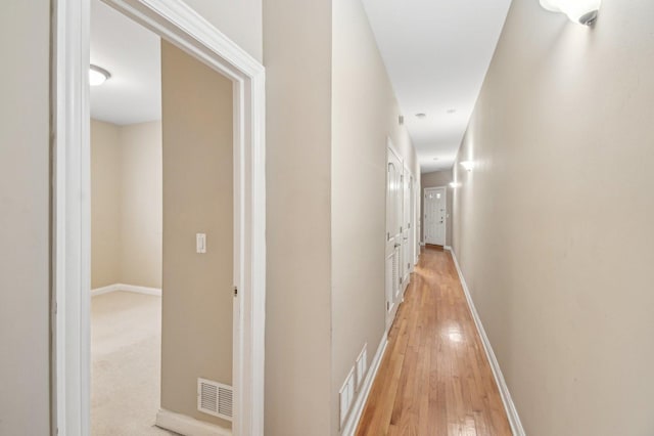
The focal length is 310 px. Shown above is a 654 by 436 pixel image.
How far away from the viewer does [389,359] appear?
281cm

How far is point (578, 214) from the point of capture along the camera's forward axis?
43.8 inches

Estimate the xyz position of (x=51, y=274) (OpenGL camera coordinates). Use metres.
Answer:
(-0.66, -0.14, -0.75)

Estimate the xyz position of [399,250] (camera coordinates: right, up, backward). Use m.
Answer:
(0.95, -0.43, -4.13)

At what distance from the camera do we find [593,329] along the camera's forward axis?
1.00 metres

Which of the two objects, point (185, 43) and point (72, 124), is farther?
point (185, 43)

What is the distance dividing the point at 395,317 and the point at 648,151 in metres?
3.40

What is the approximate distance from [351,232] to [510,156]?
1.22m

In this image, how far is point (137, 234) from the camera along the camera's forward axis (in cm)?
508

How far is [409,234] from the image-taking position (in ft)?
18.7

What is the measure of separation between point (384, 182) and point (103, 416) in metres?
2.77

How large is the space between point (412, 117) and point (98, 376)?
15.7 ft

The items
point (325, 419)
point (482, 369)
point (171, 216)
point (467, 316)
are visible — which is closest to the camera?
point (325, 419)

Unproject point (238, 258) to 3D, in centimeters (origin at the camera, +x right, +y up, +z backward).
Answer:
(-44, -20, -156)

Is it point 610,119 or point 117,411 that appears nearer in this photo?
point 610,119

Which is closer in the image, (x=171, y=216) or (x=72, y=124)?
(x=72, y=124)

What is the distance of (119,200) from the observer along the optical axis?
5188 millimetres

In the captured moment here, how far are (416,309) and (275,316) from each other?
301 cm

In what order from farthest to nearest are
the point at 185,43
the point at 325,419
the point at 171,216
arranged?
the point at 171,216 → the point at 325,419 → the point at 185,43

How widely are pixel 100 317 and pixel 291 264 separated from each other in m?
3.69

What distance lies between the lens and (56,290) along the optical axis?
0.75 metres

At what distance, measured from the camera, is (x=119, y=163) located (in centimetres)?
517

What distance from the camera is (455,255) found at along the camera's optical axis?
774 centimetres
